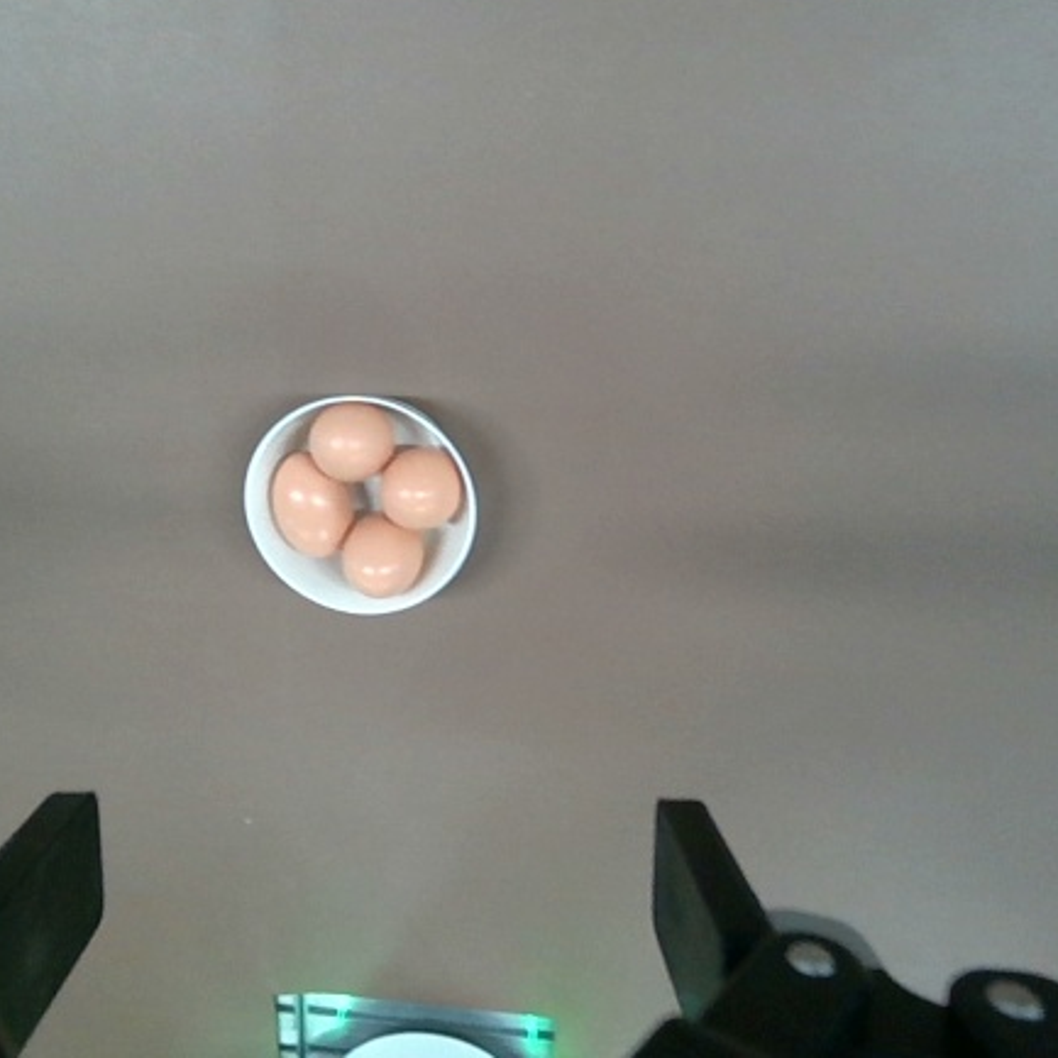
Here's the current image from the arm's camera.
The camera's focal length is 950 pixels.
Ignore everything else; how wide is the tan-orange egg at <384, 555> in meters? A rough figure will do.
around 0.04 metres
